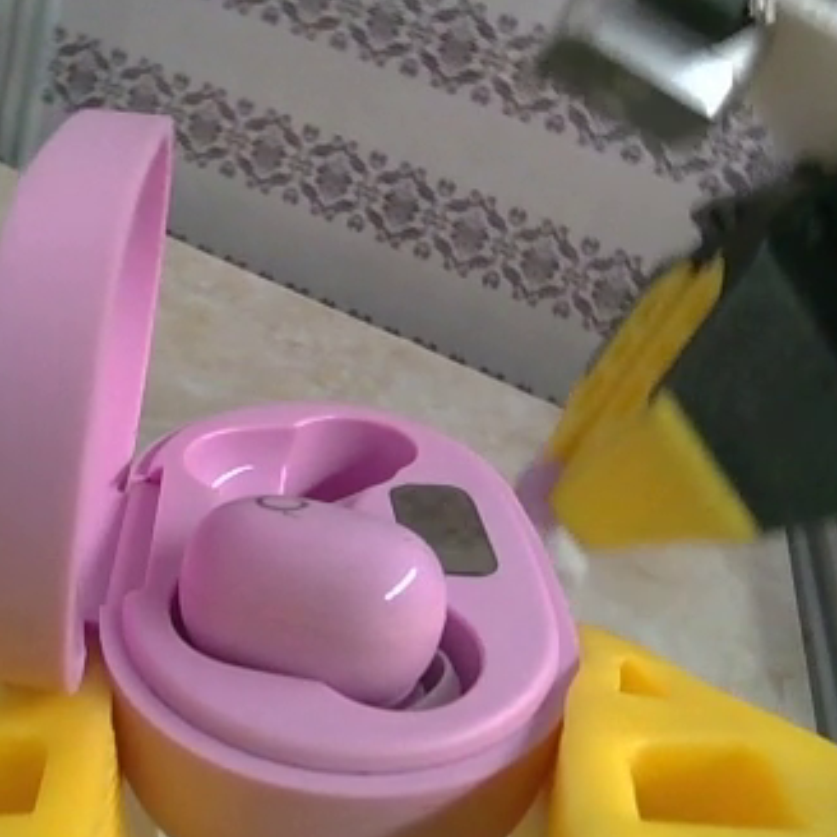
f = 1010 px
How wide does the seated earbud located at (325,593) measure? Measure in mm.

13 mm.

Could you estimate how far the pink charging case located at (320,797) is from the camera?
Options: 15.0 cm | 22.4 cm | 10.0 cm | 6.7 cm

6.7 cm

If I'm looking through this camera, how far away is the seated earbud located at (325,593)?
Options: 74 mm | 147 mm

74 mm

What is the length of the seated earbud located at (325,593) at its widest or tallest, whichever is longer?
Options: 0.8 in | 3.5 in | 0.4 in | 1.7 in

0.8 in

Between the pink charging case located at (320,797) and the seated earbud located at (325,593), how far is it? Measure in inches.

0.5 in.

